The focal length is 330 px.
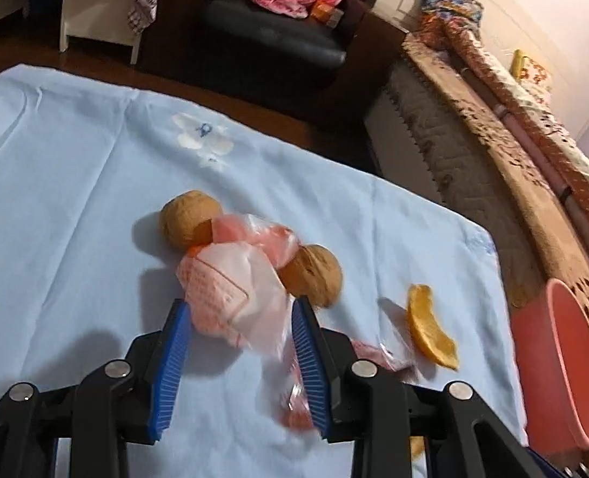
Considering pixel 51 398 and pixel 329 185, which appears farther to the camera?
pixel 329 185

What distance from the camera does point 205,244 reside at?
0.167 meters

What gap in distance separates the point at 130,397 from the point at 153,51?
51.52 inches

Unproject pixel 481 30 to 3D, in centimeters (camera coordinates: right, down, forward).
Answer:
(114.4, -115.5, 141.8)

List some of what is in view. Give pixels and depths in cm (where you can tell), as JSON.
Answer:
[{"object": "light blue cloth", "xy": [22, 189], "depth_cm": 15.2}, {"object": "pink bin", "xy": [558, 368]}, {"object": "orange peel", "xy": [428, 329], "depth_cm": 21.8}]

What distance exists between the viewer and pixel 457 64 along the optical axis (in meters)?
1.167

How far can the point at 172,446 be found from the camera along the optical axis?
122mm

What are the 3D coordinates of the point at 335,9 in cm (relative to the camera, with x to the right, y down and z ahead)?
(22.2, -99.1, 119.7)

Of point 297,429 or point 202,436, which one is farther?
point 297,429

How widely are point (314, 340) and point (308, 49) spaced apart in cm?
118.7

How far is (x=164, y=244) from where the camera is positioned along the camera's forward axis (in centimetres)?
17.9

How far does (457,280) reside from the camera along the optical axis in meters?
0.280

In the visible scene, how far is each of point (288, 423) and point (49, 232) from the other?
0.166 m

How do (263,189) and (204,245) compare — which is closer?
(204,245)

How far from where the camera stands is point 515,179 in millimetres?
601

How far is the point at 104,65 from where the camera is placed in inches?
40.90

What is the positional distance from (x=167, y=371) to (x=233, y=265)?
0.237 feet

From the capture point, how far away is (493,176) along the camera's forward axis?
0.651 m
